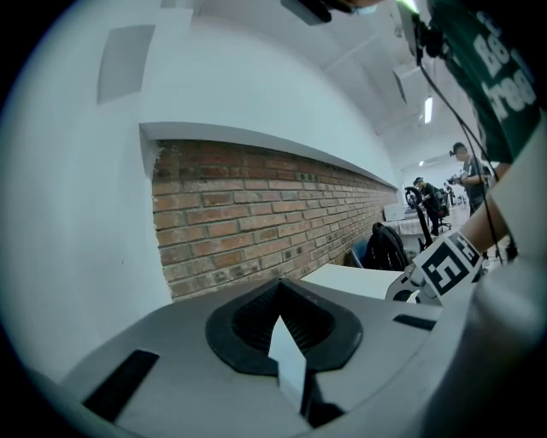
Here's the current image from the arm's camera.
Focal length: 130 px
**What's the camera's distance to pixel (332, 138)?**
77.6 centimeters

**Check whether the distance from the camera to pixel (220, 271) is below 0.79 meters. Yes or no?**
yes

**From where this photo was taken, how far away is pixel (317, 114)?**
72.9 centimeters

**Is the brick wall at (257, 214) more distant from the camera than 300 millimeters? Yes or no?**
yes

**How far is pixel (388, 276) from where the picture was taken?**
42.4 centimeters

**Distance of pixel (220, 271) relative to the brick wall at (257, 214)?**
27.8 centimeters

